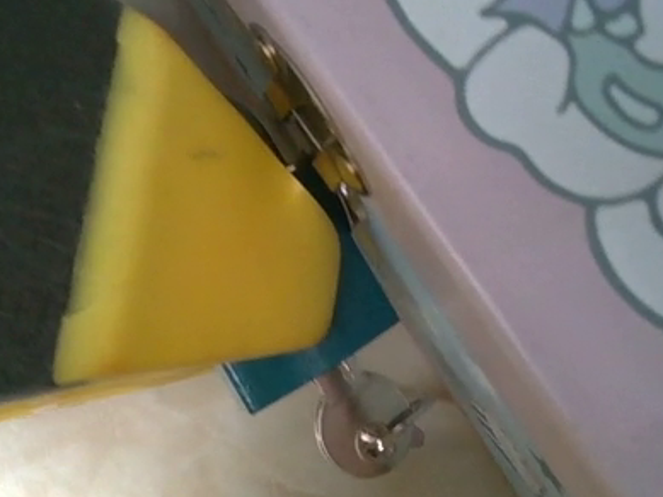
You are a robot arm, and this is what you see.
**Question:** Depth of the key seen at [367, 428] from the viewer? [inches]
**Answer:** 5.1 inches

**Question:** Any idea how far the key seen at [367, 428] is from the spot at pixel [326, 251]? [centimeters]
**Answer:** 5.3 centimeters

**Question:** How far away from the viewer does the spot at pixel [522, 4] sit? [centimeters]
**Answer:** 6.4 centimeters

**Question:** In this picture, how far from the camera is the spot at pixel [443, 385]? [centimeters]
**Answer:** 13.1 centimeters

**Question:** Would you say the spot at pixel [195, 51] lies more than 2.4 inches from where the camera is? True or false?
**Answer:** true

